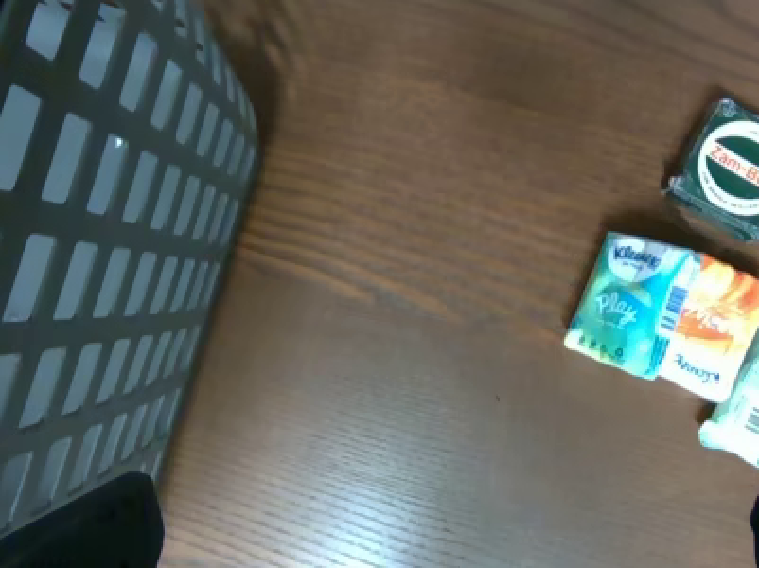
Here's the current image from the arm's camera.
Aligning the TCP with the snack bag at 731,298 requires a shift to the right.
Measured from the camera, the mint wipes pack at 642,275 is 34.2cm away.
Seen from the wrist camera, the grey basket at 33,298 is offset from the fingertips by 12.7cm to the left.
To reach the dark green round-labelled Zam-Buk tin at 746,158, the hand has to go right.
The side of the gripper that the mint wipes pack at 642,275 is on is the right.
Along the tool axis, the grey basket sits beyond the tool tip by 9.4cm.
